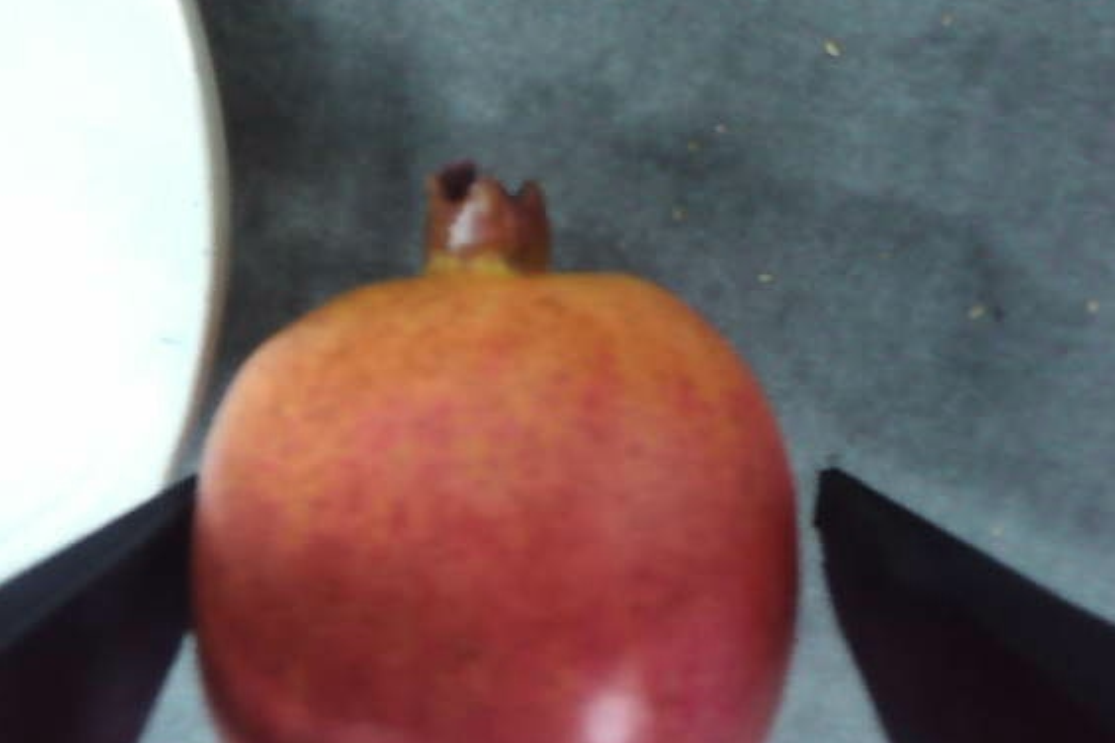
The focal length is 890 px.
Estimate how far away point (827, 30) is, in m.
0.13
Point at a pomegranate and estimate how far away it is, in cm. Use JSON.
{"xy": [495, 508], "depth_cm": 8.2}
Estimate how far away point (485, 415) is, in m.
0.09
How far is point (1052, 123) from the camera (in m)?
0.13
